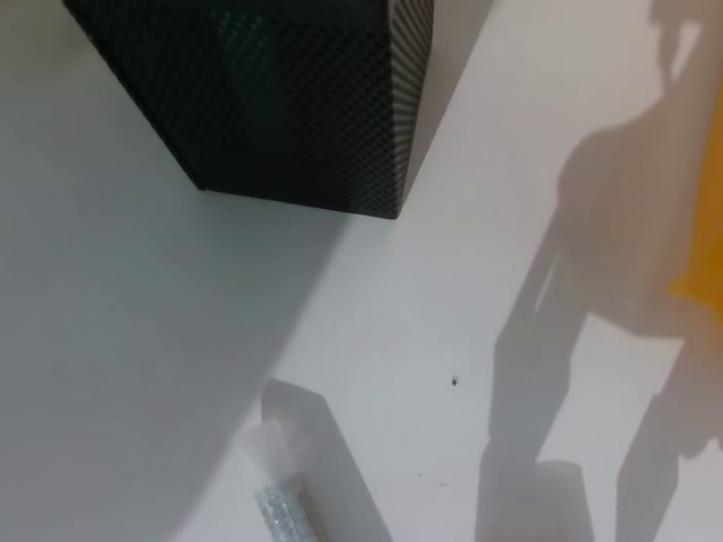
Comparing pixel (416, 369) with the holder located at (284, 102), the nearer to the camera is the holder located at (284, 102).
Pixel (142, 382) sits 21.8cm from the camera.
Between pixel (440, 125) and pixel (382, 491), the one that lies farther from the camera is pixel (440, 125).
The estimated distance from the holder located at (284, 102) to pixel (440, 125) is 8.6cm.
The camera is separated from pixel (510, 198) by 22.8cm.
